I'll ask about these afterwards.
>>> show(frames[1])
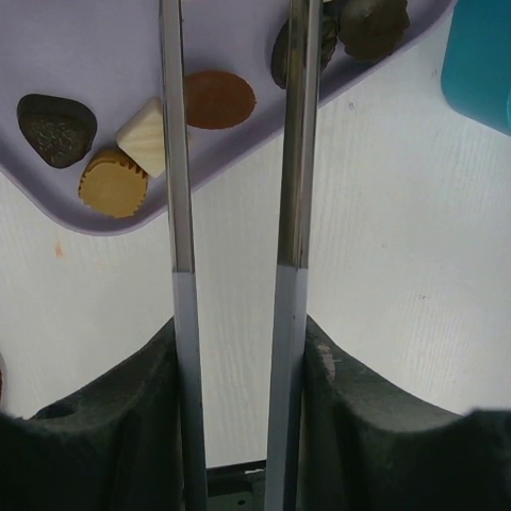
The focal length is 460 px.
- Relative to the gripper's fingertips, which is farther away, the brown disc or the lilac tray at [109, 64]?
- The lilac tray
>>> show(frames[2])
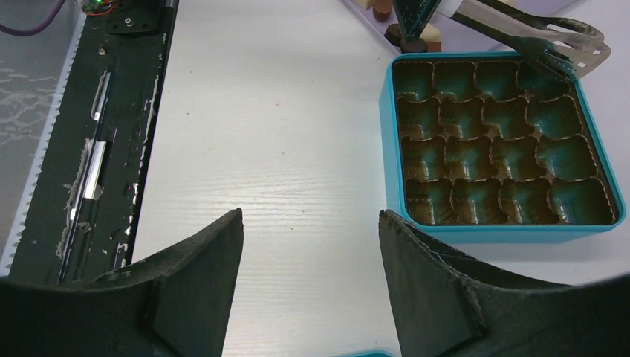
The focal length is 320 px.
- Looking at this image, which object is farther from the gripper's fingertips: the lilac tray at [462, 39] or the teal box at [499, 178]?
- The lilac tray
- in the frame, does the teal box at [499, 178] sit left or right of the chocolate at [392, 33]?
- Right
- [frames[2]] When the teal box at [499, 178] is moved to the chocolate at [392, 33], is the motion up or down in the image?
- Up
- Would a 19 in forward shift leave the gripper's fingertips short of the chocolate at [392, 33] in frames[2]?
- Nope
